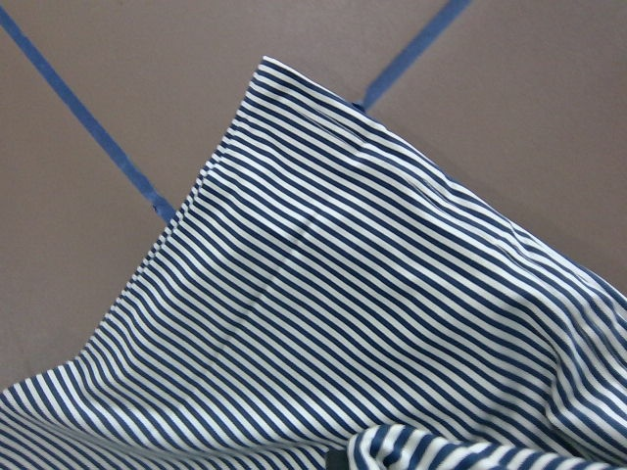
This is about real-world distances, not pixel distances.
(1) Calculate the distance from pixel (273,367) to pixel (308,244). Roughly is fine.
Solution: Approximately 7 cm.
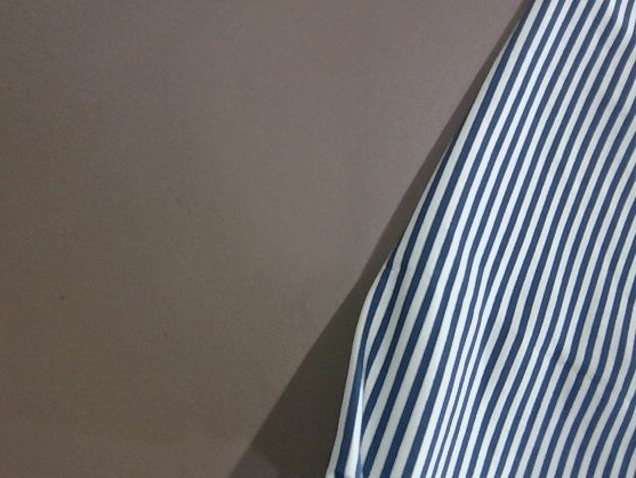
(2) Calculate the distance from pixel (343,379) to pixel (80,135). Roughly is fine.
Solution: Approximately 13 cm.
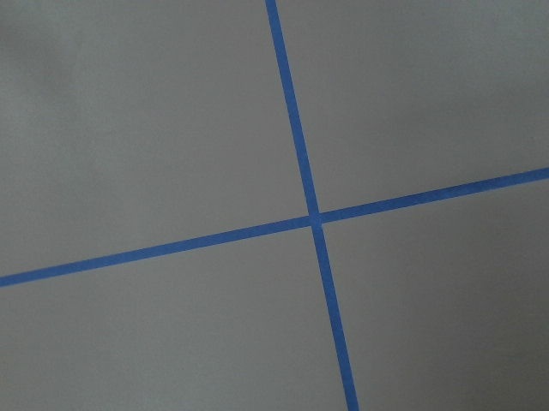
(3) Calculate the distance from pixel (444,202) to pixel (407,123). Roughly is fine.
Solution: Approximately 8 cm.
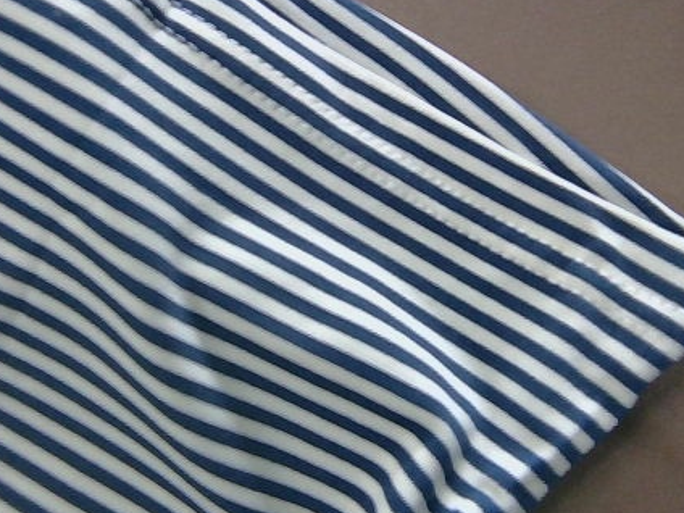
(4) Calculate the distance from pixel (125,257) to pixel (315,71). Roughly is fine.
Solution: Approximately 6 cm.
